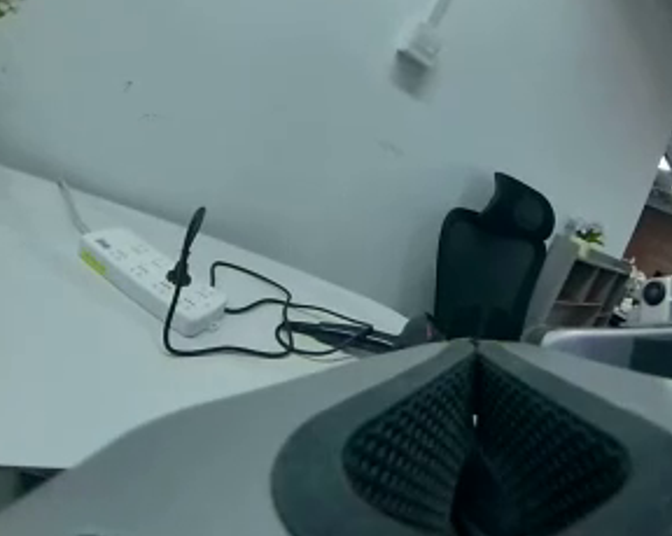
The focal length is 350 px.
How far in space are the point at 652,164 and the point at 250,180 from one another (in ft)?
7.266

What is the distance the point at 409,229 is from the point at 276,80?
54.6 centimetres

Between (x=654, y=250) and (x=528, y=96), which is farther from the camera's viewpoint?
(x=654, y=250)

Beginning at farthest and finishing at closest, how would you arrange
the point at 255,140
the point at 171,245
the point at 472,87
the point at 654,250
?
the point at 654,250
the point at 472,87
the point at 255,140
the point at 171,245

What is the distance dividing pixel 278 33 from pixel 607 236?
1902 mm

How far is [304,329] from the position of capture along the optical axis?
2.001ft

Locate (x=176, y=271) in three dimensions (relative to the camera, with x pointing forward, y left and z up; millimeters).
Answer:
(559, 238, -12)

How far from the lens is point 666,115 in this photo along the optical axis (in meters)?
1.343

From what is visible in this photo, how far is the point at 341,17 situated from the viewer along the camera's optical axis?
66.9 cm

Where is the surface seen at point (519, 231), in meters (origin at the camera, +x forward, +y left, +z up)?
(1.003, -0.563, 0.095)

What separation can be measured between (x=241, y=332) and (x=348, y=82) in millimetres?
567

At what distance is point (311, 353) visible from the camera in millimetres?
573

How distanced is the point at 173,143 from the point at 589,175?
155.8cm

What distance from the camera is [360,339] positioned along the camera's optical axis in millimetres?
609

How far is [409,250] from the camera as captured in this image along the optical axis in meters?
1.055

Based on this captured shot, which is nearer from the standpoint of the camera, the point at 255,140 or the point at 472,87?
the point at 255,140

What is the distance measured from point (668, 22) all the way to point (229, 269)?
231.1 cm

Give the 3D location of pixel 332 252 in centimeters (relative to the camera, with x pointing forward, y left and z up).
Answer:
(96.3, 1.0, 3.9)

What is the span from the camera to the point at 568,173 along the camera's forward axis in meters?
1.191

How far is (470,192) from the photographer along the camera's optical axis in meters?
1.039

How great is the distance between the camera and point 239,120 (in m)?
0.728

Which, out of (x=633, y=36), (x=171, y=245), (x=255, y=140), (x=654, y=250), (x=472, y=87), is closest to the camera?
(x=171, y=245)
